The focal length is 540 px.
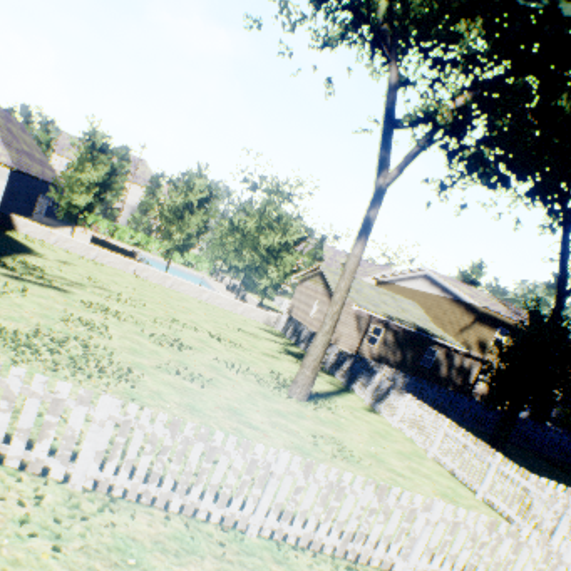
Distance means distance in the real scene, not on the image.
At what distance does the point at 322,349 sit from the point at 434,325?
110 ft

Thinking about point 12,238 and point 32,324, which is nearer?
point 32,324

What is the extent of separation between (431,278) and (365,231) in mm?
36938

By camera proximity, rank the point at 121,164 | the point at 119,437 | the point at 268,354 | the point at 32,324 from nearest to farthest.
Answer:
the point at 119,437 < the point at 32,324 < the point at 268,354 < the point at 121,164

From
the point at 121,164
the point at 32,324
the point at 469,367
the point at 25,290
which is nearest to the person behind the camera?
the point at 32,324

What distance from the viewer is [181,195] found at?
116 ft

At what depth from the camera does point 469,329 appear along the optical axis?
144 ft

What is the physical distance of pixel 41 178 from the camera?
44.5m

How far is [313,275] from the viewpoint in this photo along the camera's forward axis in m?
51.9

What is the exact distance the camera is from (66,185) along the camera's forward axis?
107 ft

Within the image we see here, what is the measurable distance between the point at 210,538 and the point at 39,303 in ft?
37.2

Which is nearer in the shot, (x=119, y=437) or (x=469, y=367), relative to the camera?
(x=119, y=437)

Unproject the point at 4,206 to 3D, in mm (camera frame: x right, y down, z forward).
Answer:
(-19971, -5430, 37079)

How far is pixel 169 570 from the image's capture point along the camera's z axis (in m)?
5.54

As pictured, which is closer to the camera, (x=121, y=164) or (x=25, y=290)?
(x=25, y=290)

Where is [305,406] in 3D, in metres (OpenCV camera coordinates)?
(0.58, 3.80, 16.36)

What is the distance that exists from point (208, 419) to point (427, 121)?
34.0 ft

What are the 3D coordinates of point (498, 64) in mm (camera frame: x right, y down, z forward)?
(6255, -6458, 17527)

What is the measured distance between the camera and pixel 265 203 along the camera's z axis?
47046mm

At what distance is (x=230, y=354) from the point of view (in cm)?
2000

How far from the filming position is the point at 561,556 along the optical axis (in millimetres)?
8321

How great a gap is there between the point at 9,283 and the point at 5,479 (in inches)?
480

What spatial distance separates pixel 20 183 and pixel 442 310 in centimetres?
3600
